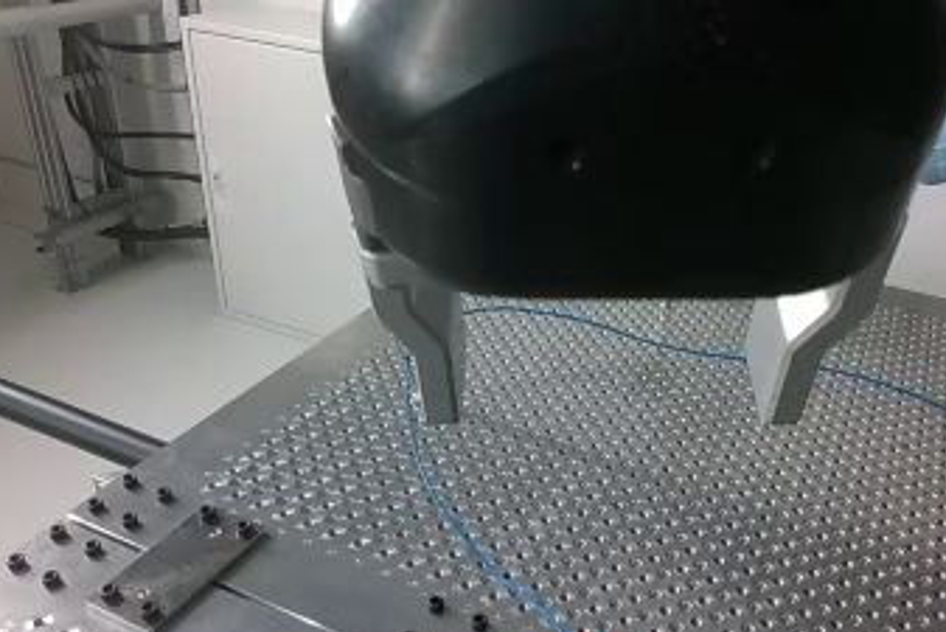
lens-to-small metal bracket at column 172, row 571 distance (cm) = 52.4
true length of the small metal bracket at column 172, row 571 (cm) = 9.7
